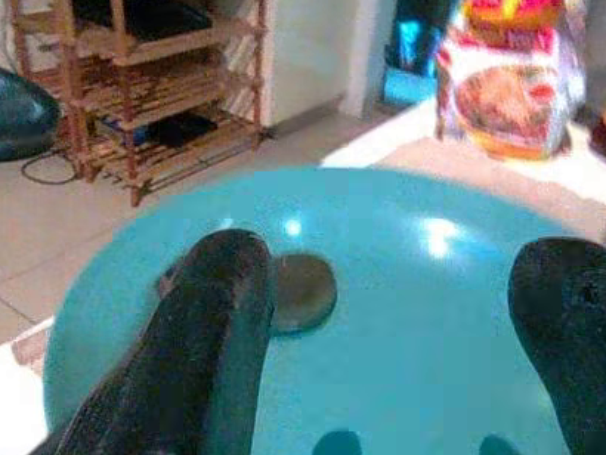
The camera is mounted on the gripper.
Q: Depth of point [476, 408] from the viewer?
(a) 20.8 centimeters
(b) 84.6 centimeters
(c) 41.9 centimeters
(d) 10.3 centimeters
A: a
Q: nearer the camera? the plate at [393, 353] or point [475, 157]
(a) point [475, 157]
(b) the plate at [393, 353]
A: b
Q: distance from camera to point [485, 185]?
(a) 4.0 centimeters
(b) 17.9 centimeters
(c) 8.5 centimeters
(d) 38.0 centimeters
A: d
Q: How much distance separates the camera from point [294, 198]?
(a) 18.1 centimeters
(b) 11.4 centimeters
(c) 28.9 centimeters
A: c
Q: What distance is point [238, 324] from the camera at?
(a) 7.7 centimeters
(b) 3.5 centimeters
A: a
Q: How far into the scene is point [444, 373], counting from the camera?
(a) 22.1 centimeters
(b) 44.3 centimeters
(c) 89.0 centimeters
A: a
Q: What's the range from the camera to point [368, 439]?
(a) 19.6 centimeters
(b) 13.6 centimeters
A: a
